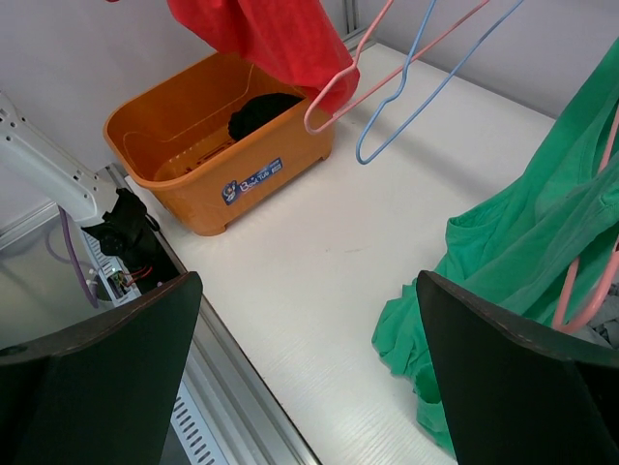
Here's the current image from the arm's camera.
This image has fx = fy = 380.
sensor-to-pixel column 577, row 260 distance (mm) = 199
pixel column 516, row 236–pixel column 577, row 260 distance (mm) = 221
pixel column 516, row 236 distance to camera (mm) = 404
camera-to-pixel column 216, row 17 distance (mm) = 462
